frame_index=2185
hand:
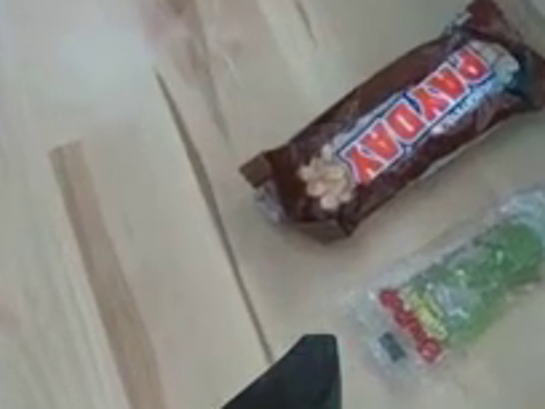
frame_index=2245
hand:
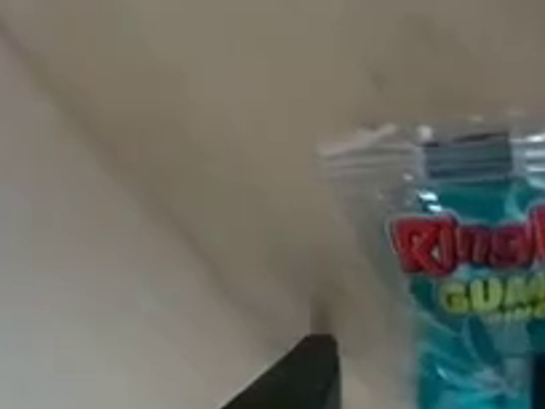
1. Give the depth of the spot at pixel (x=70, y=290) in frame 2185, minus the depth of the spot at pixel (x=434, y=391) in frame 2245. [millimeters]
193
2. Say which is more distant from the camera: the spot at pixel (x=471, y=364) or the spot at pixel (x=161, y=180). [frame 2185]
spot at pixel (x=161, y=180)
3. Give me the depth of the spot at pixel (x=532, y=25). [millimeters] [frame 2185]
298
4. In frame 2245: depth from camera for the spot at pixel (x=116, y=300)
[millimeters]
102
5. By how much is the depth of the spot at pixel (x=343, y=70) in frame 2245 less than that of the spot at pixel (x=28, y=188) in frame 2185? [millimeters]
221
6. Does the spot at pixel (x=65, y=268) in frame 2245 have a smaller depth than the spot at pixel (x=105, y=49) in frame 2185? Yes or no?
Yes
